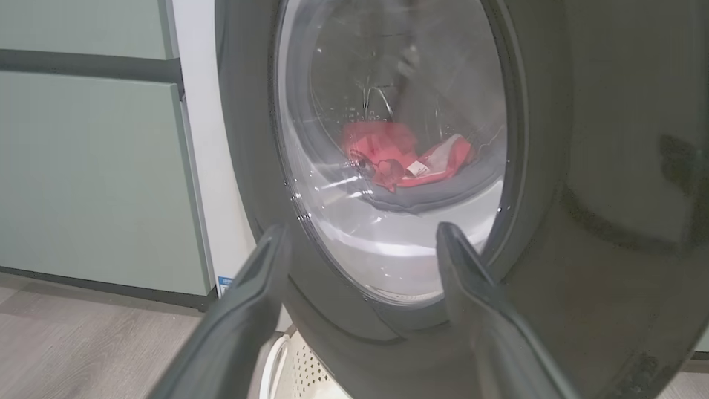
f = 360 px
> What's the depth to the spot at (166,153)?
57.7 centimeters
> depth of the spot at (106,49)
51.4 centimeters
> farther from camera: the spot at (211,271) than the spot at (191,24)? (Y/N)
Y
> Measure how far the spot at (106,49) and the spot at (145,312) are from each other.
54.6 centimeters
